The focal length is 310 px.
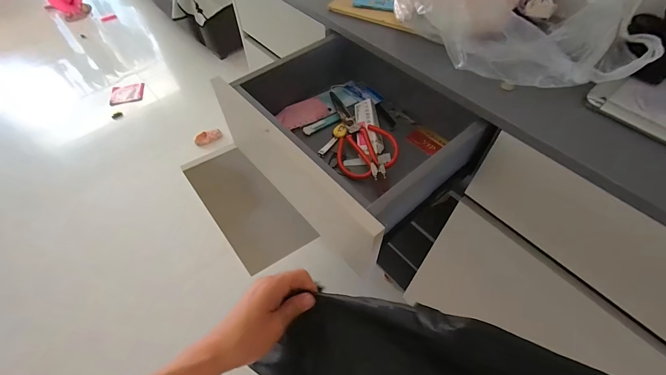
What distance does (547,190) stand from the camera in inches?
28.08

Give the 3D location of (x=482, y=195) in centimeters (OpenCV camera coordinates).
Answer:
(41.7, 2.1, 86.0)

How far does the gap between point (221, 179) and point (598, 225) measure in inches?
31.32

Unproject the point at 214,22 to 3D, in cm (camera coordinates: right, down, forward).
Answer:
(-77.0, -107.8, 200.7)

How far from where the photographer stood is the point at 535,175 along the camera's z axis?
740mm

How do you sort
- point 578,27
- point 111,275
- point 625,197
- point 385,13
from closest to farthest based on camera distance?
1. point 625,197
2. point 578,27
3. point 385,13
4. point 111,275

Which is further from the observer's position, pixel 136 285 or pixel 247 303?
pixel 136 285

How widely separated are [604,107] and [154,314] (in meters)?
1.857

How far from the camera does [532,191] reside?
744 mm

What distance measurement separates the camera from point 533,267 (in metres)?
0.653

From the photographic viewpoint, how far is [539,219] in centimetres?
73.0

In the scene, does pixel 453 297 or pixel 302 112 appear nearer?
pixel 302 112

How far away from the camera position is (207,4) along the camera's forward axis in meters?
1.907

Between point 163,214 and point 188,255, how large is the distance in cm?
27.9

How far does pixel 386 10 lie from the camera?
63.0 centimetres

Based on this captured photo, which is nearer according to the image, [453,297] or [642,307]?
[642,307]

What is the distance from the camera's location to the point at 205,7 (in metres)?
1.923

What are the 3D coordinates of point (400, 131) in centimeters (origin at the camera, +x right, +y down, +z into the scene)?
(13.4, -11.2, 61.6)

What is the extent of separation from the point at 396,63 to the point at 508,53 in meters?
0.179

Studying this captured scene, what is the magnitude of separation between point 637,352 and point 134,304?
182.1 centimetres

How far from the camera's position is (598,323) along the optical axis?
52.2cm

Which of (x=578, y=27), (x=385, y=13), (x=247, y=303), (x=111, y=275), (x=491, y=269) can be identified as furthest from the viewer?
(x=111, y=275)

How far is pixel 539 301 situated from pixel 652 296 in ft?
0.566
